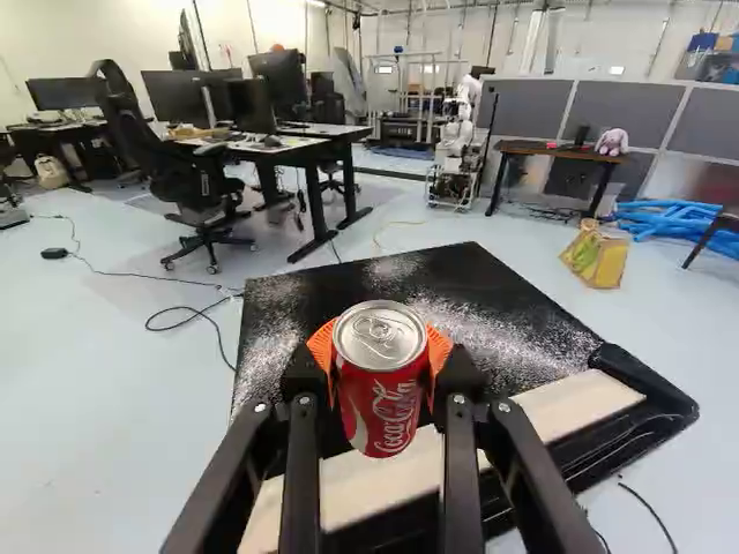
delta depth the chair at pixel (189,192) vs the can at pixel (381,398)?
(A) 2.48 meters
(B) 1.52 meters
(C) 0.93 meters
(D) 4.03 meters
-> B
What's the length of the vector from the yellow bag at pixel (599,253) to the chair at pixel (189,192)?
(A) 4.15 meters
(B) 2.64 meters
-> B
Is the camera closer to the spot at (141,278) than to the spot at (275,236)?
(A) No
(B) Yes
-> B
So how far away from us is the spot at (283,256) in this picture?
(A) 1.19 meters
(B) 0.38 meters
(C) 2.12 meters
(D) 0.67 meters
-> C
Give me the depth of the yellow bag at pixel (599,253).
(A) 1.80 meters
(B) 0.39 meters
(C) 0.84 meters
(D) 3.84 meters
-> A
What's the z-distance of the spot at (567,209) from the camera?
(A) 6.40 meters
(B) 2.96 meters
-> B
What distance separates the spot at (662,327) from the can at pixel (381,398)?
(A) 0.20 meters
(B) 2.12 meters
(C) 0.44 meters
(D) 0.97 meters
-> B
